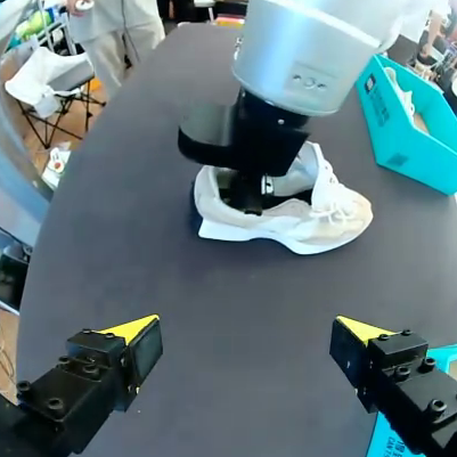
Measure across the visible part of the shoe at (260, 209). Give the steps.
Actual size ≈ 23.2 cm
Endpoints: (199, 225), (349, 188)
Apparent size = √((349 − 199)² + (225 − 188)²) = 154 px
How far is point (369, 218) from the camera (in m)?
0.355
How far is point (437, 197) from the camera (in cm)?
49.3
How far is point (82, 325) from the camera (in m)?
0.279
